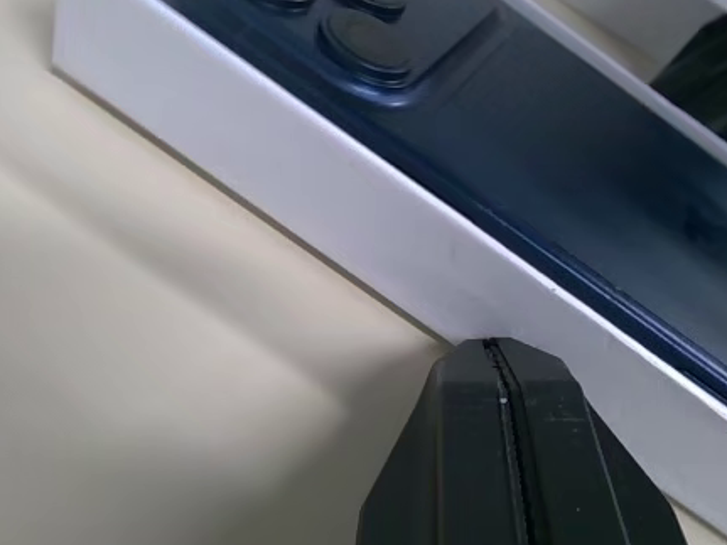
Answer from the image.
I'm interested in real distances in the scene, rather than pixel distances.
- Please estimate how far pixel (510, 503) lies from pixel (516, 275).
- Close to 38 millimeters.
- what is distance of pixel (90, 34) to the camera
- Maybe 101 millimeters.
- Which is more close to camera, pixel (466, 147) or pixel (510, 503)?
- Pixel (510, 503).
